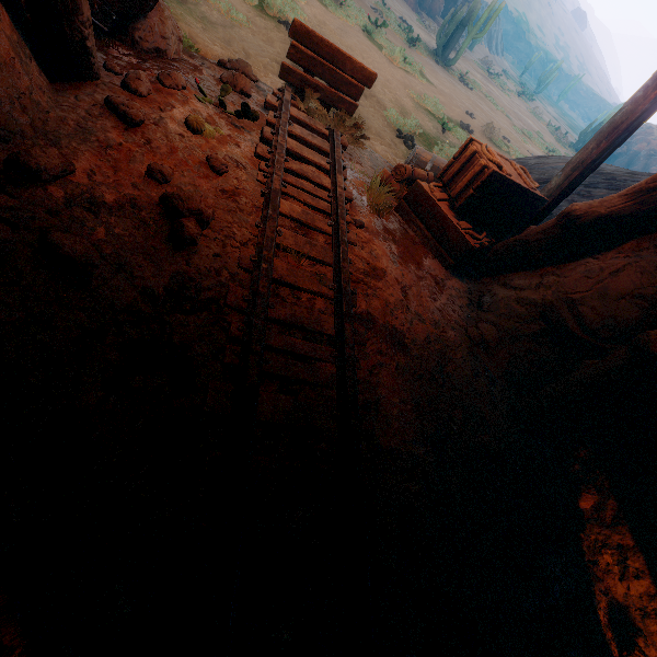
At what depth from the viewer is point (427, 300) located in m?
3.73

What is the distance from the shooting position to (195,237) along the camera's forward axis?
247 centimetres

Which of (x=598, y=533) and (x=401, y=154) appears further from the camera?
(x=401, y=154)

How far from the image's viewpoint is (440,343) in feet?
11.3

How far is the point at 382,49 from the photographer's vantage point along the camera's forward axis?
11.9m

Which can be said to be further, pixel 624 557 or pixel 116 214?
pixel 624 557

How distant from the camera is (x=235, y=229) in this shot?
283cm

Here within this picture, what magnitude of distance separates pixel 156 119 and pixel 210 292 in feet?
5.69

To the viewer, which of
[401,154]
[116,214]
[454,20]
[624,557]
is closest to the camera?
[116,214]

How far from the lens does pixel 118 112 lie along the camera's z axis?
269 cm

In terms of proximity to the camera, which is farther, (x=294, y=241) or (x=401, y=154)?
(x=401, y=154)

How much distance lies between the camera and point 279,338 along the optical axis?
250 centimetres

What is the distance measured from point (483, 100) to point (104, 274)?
2109cm

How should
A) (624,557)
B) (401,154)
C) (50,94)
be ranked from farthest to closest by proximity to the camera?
1. (401,154)
2. (624,557)
3. (50,94)

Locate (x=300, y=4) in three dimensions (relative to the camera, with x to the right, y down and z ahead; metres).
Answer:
(-0.79, -9.07, 9.68)

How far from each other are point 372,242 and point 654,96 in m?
3.04

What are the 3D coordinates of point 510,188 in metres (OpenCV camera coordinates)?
(2.07, -1.59, 3.95)

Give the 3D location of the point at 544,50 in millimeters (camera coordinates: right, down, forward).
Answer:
(36972, -47509, 58840)

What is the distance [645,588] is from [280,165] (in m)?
4.77

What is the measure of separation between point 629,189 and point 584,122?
80.3m

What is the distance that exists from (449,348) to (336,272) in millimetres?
1374

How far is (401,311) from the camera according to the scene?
3.41 meters

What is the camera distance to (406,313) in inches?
135
